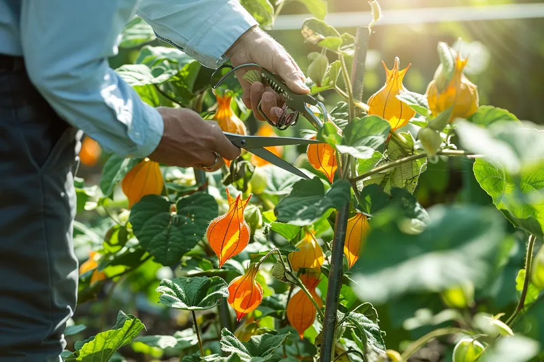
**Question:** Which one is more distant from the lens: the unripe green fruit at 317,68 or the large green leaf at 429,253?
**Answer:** unripe green fruit

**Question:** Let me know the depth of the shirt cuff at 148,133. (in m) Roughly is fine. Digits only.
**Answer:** 1.3

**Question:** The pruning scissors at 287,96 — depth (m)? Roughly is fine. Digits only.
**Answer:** 1.5

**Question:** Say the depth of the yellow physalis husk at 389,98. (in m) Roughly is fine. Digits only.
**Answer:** 1.3

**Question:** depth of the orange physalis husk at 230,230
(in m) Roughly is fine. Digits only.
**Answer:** 1.4

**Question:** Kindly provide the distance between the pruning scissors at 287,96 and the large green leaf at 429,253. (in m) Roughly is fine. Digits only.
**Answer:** 0.5

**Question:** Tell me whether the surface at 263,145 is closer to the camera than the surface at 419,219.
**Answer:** No

